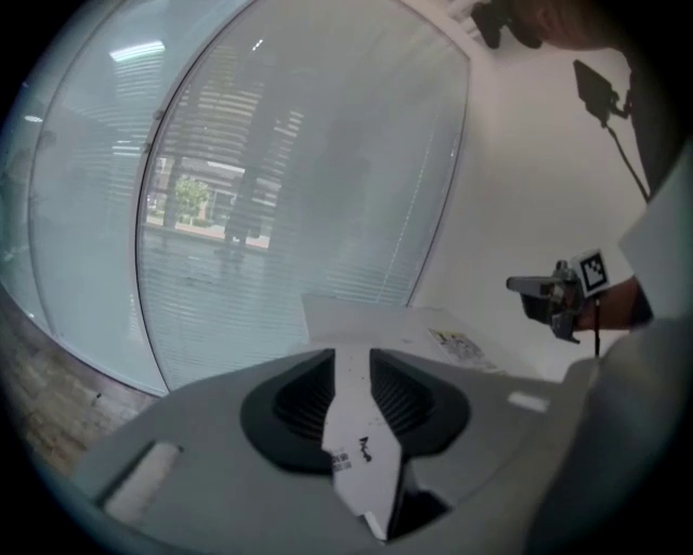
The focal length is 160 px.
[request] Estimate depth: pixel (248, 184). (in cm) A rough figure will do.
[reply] 35
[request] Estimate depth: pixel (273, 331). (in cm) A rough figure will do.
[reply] 52
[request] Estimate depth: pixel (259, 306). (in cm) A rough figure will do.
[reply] 47
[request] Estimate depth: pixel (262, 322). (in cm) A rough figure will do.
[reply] 49
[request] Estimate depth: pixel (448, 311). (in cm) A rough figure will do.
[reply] 79
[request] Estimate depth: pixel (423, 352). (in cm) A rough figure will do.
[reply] 37
